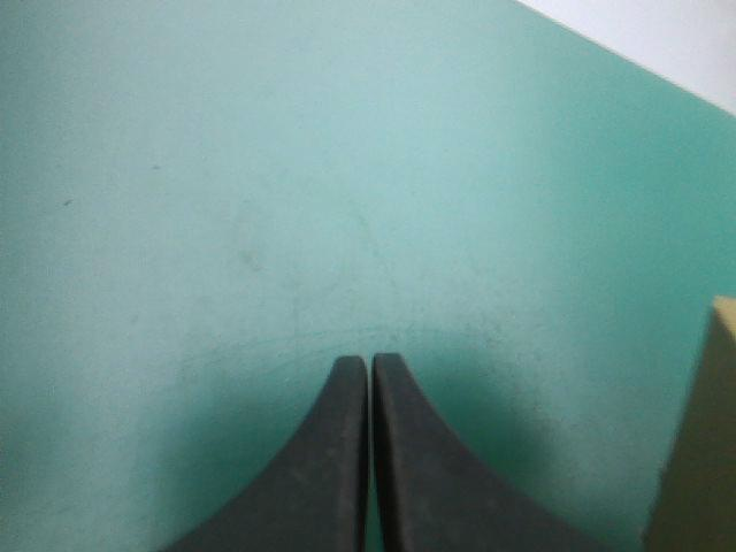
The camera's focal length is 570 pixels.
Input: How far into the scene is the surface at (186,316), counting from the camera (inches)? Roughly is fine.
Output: 12
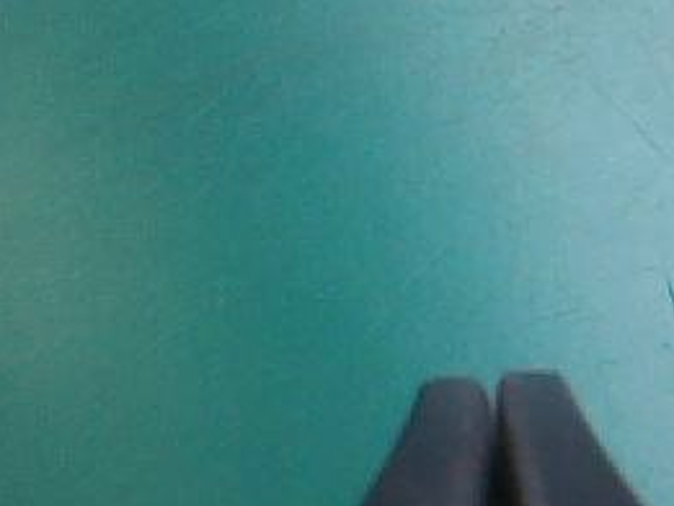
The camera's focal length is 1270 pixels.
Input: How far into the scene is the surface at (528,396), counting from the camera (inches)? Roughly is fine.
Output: 4
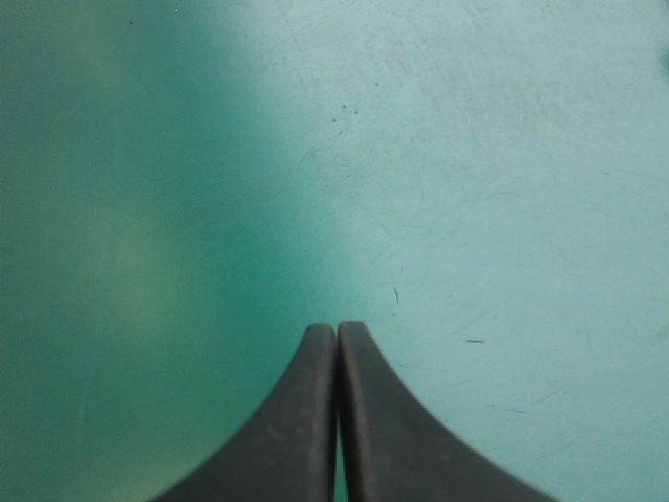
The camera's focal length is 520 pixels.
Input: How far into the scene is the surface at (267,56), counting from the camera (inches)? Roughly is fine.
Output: 16
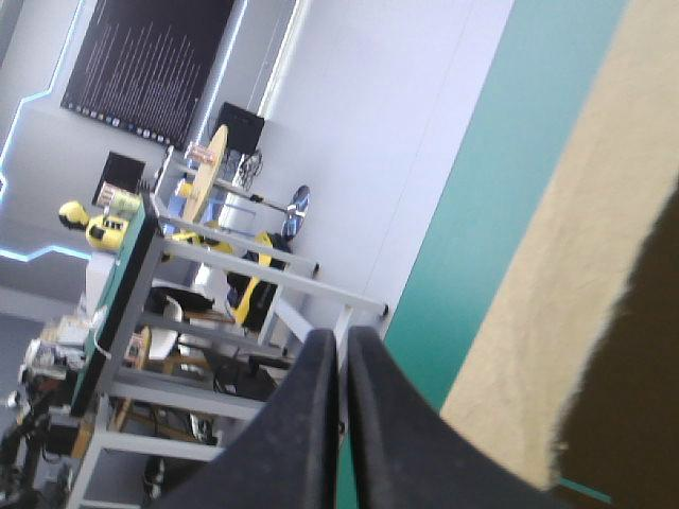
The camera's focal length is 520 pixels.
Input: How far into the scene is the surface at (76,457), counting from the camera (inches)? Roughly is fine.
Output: 94
